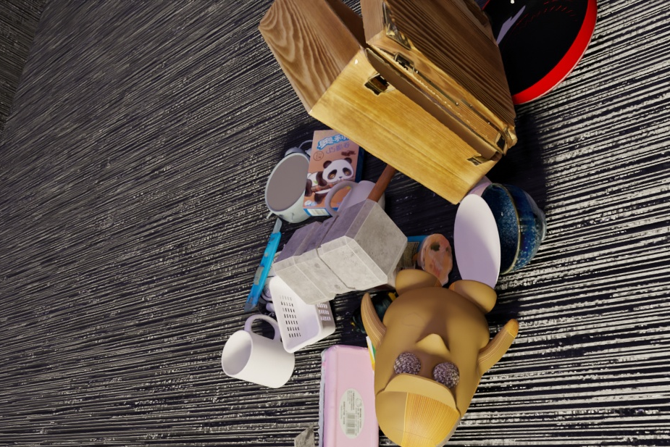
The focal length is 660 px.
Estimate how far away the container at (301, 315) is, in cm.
105.0
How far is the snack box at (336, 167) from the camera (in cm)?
112.0
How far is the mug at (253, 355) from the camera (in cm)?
107.0
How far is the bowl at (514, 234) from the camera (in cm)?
83.7
